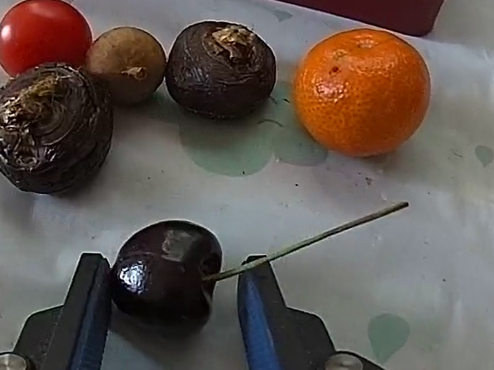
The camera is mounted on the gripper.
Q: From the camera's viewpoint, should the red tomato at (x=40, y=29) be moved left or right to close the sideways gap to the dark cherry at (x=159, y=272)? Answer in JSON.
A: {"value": "right"}
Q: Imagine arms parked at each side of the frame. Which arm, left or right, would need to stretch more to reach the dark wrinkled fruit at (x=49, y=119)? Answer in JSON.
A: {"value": "right"}
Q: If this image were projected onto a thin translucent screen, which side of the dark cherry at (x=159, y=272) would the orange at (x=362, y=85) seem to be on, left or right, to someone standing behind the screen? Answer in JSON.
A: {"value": "left"}
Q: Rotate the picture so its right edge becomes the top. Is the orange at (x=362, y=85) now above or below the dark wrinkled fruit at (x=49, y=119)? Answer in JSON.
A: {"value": "above"}
